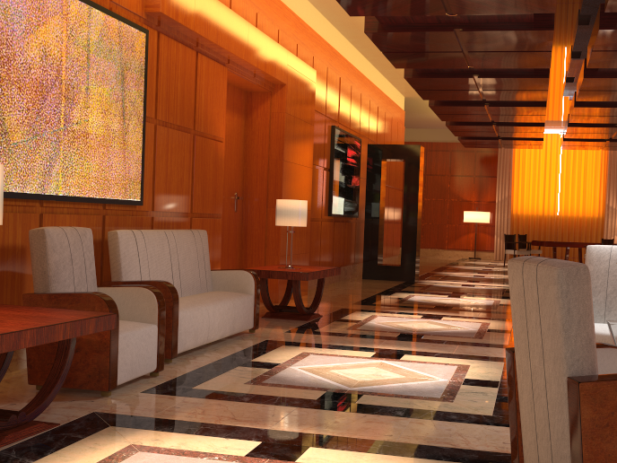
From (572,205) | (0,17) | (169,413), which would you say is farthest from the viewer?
(572,205)

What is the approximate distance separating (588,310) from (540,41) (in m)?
7.28

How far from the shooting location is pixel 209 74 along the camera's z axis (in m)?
8.05

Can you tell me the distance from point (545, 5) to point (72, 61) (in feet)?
15.2

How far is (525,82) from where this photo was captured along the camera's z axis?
11907mm

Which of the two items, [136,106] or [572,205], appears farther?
[572,205]

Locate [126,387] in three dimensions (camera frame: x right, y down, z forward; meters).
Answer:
(-1.12, 0.96, 4.95)

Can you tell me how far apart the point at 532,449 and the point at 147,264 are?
382 centimetres

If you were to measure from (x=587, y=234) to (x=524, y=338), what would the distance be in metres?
22.7

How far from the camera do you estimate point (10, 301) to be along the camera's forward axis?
520 centimetres

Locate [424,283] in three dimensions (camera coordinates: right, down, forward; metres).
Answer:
(2.07, 0.93, 14.04)

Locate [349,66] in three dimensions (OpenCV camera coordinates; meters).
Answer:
(0.71, -2.86, 13.83)

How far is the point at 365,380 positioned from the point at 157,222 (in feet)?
8.76

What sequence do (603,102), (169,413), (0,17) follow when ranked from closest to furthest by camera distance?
(169,413)
(0,17)
(603,102)

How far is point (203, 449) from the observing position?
368 cm

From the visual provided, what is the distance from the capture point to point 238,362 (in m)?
5.90

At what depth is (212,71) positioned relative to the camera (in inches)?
319

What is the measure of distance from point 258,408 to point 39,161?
225 cm

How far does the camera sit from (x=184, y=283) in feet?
22.3

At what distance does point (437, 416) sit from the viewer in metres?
4.40

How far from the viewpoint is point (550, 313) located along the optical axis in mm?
2772

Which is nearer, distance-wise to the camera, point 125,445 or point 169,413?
point 125,445

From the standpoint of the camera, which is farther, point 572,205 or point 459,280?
point 572,205
